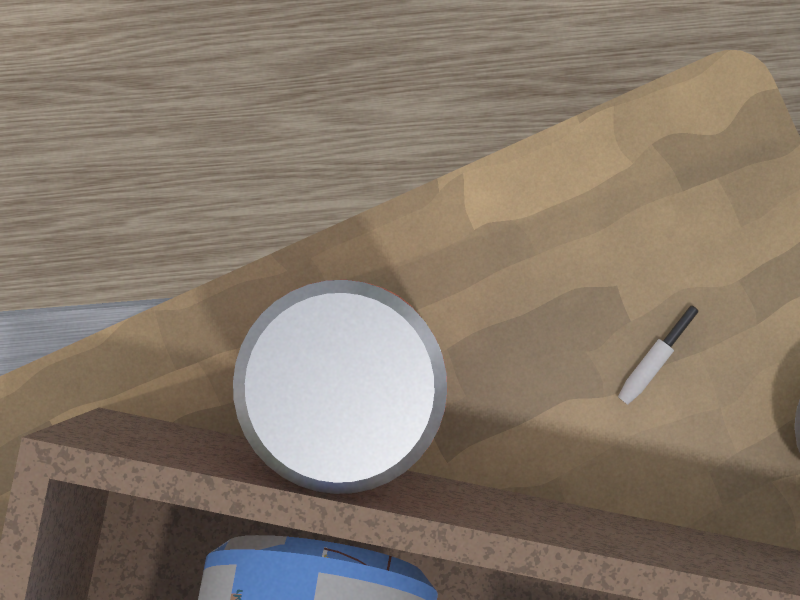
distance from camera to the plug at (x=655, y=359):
58 centimeters
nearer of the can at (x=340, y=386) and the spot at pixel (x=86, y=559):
the can at (x=340, y=386)
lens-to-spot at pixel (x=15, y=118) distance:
126 centimeters
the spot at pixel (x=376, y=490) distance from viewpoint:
51 centimeters
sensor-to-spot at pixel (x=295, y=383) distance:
47 centimeters
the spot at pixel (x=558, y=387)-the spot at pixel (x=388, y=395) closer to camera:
the spot at pixel (x=388, y=395)
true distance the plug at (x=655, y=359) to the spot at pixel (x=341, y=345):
16 centimeters
